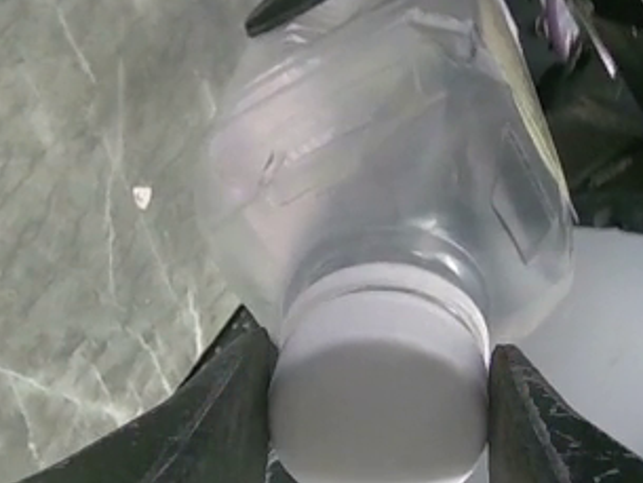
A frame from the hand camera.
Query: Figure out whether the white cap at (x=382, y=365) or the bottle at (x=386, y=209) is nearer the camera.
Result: The white cap.
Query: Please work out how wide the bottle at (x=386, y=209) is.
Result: Roughly 82 mm.
